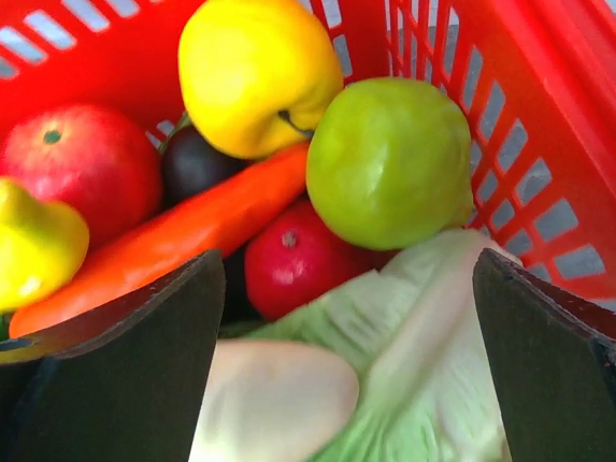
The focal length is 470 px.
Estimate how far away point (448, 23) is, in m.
0.184
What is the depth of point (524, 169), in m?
0.163
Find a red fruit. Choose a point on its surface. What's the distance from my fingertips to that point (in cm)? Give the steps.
Where the fingertips would meet: pixel (348, 258), depth ≈ 15.0 cm
Red fruit: pixel (79, 153), depth ≈ 21.5 cm
Ahead = object depth - fingertip depth = 21.5 - 15.0 = 6.5 cm
Right of the fingertips ≈ -12.6 cm
Down from the fingertips ≈ -4.1 cm
Straight-line distance = √(ahead² + right² + down²) = √(6.5² + (-12.6)² + (-4.1)²) = 14.8 cm
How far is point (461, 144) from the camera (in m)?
0.186
